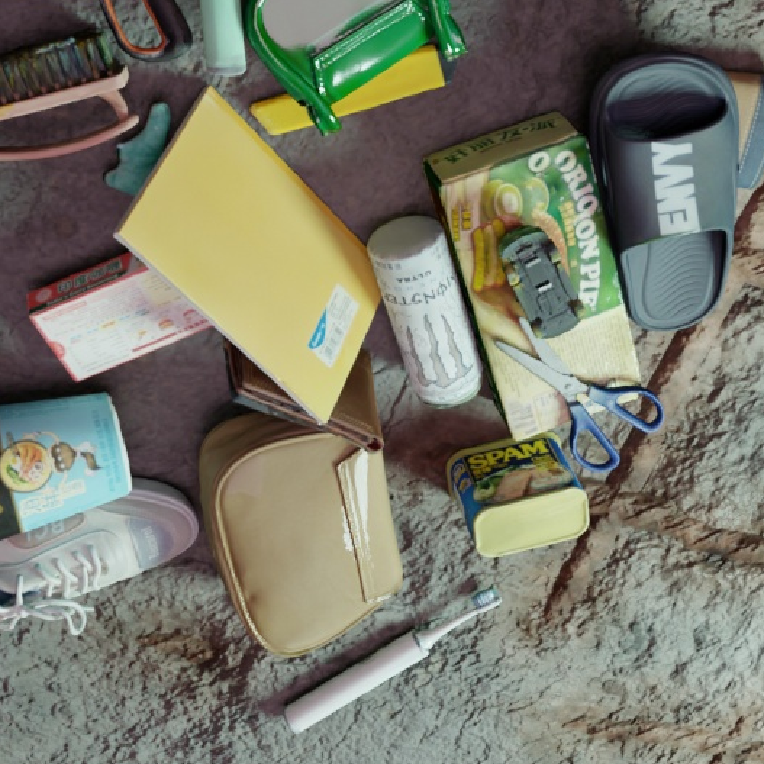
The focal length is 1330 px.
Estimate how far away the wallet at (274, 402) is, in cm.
98.9
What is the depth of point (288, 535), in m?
1.005
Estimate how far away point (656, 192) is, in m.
0.941
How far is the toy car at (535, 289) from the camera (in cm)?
96.0
